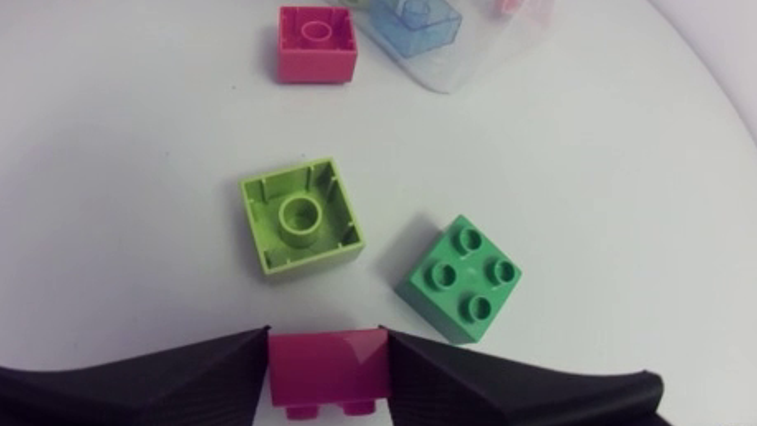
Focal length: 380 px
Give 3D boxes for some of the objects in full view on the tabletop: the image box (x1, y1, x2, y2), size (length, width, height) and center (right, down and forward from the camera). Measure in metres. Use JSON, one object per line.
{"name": "green toy block", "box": [241, 159, 364, 277], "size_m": [0.036, 0.033, 0.024], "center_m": [-0.026, 0.004, 0.122]}

